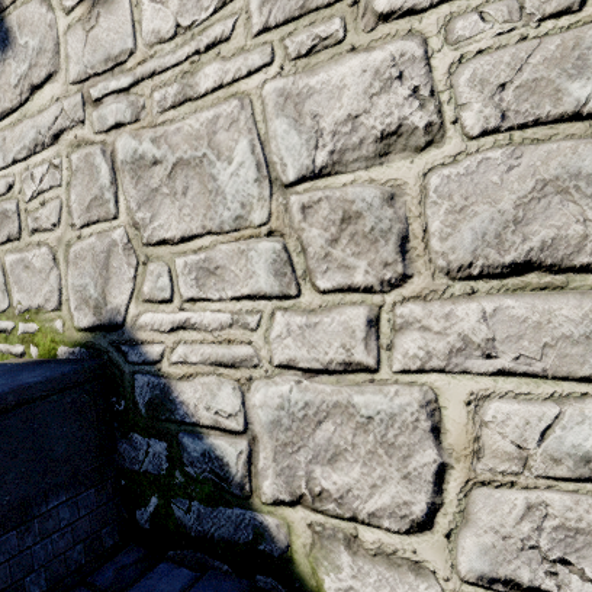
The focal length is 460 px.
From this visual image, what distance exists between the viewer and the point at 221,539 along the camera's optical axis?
2.29 meters

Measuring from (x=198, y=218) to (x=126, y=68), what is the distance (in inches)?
33.7

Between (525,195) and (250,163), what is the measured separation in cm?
104

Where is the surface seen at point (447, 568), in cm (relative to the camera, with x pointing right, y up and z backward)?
(54, -98, -179)

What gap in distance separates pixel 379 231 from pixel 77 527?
2.14 meters

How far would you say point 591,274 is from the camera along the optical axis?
1458 millimetres

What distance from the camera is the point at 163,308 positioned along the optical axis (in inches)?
89.4

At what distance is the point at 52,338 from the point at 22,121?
52.1 inches

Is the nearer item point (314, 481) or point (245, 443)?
point (314, 481)

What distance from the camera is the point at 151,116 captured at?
214 centimetres

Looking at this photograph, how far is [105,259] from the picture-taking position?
95.3 inches

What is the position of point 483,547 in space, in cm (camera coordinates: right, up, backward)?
(64, -86, -172)

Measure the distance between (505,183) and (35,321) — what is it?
8.76ft

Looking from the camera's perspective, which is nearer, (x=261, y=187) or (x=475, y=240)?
(x=475, y=240)

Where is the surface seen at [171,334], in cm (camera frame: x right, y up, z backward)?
(-62, -19, -227)

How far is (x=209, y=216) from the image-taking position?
2.07 metres

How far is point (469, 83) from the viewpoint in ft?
4.99

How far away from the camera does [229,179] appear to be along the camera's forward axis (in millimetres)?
1987

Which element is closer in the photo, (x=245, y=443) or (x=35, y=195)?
(x=245, y=443)

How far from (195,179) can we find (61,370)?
121cm

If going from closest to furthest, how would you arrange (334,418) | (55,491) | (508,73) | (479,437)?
(508,73) → (479,437) → (334,418) → (55,491)

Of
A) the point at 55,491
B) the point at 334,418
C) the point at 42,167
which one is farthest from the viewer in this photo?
the point at 42,167

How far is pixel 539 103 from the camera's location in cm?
145
